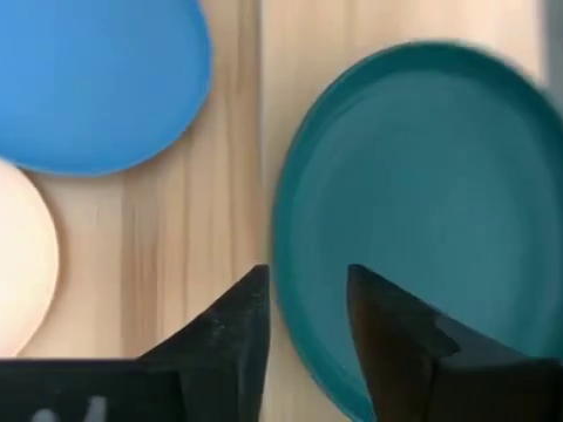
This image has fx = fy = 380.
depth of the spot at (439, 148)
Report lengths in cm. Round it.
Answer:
22
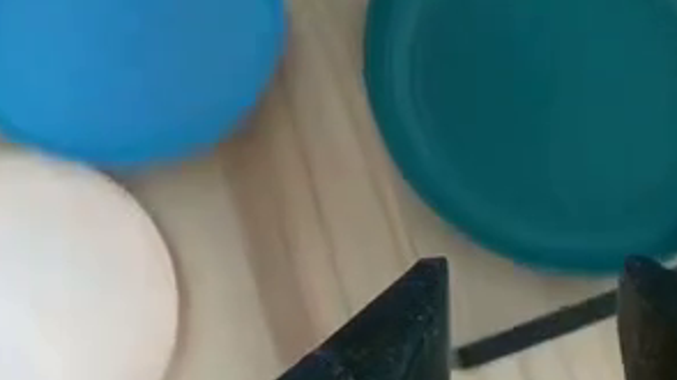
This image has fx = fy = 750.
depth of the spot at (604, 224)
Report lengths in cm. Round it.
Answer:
34
